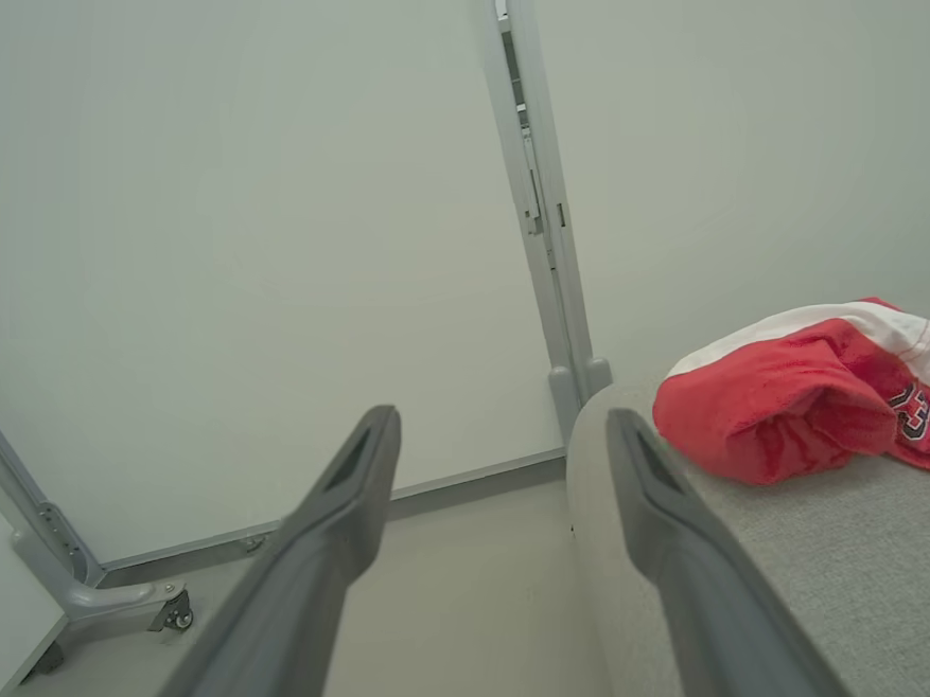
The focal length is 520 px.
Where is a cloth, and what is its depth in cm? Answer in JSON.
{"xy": [826, 385], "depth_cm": 27.9}
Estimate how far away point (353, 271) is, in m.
0.810
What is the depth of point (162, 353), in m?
0.837
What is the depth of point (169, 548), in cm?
97.9
